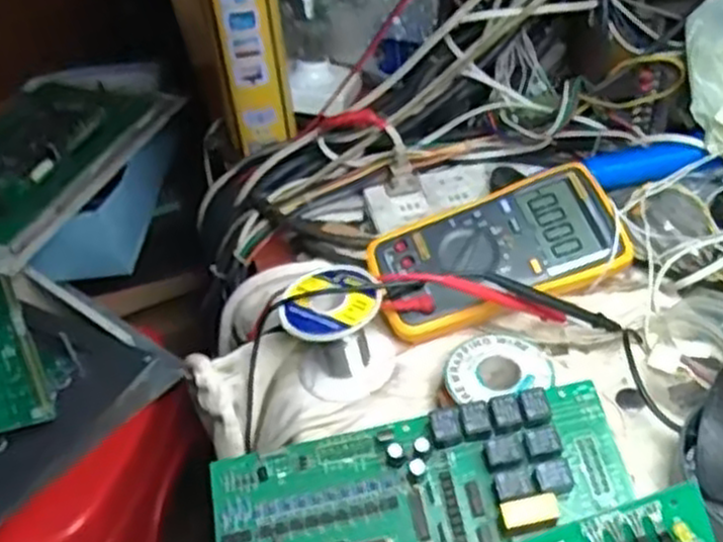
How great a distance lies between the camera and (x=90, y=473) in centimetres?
76.2

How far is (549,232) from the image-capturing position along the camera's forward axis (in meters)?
0.558

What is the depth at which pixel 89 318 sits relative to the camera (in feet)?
2.683

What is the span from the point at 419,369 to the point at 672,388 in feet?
0.545

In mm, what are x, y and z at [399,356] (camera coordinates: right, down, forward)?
(27, 59, 547)

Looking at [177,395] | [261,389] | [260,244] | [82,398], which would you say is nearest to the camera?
[261,389]

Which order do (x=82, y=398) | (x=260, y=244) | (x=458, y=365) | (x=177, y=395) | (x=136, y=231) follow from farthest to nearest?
(x=136, y=231)
(x=177, y=395)
(x=82, y=398)
(x=260, y=244)
(x=458, y=365)

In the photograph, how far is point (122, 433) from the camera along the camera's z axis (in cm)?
77.8

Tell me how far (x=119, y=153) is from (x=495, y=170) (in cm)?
45.0

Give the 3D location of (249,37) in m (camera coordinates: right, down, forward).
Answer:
(-0.094, -0.196, 0.674)

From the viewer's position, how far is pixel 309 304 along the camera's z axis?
509 mm

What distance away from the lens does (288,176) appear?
2.251 ft

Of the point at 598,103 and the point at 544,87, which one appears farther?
the point at 544,87

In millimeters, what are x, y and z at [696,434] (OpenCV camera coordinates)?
(194, 95, 451)

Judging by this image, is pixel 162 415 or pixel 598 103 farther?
pixel 162 415

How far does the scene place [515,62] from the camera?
756mm

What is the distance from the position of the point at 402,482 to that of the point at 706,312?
0.785 ft

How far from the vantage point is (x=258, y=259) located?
0.666 metres

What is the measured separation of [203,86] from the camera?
0.941 meters

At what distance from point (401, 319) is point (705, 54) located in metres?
0.332

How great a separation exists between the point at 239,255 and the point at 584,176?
11.39 inches

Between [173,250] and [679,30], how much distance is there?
660 millimetres
